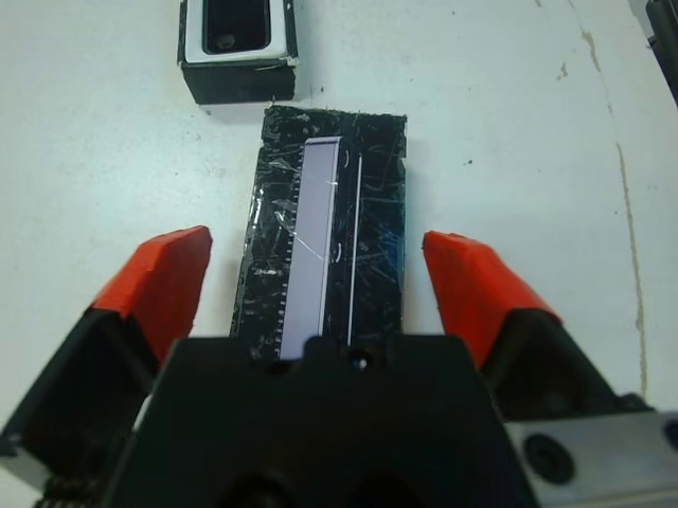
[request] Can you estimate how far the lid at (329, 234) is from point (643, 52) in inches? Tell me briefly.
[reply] Roughly 8.1 inches in a straight line.
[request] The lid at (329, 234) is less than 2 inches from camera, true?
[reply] No.
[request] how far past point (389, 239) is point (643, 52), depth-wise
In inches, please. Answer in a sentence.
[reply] It's 2.0 inches deeper.
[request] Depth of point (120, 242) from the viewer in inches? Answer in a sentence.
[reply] I'd estimate 5.4 inches.
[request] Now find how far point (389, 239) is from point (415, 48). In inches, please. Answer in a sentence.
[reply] The distance is about 4.6 inches.
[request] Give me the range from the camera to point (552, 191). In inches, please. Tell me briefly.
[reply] 5.5 inches or so.
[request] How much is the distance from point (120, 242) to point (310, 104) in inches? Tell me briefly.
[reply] About 4.2 inches.
